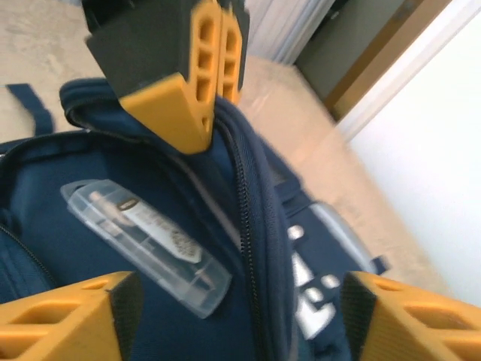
<question>Estimate the distance from the camera to the backpack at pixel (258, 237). Tell me briefly.</question>
<answer>Depth: 108 millimetres.</answer>
<question>Across and up/down, how far is the backpack from where the TCP is pointing? Answer in a sentence.</question>
<answer>Move 5 millimetres right and 6 millimetres up to align with the backpack.</answer>
